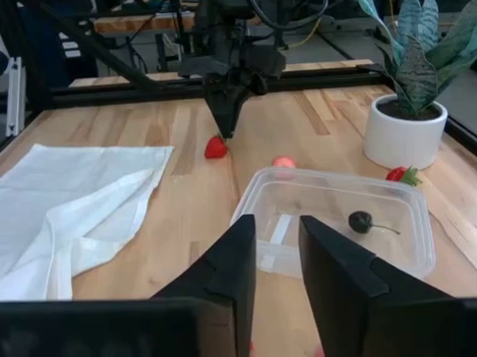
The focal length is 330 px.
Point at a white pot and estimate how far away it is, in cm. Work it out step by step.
Pixel: (401, 141)
Endpoints: (366, 127), (439, 140)
Size in the image = sqrt((439 - 366)^2 + (140 - 127)^2) = 74 px
True size ≈ 9.5 cm
Depth = focal length * true size / size in the image = 330 * 9.5 / 74 = 42.4 cm
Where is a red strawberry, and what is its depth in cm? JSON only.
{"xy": [216, 147], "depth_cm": 49.3}
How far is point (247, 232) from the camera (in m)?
0.090
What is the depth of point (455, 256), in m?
0.328
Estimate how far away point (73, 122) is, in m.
0.619
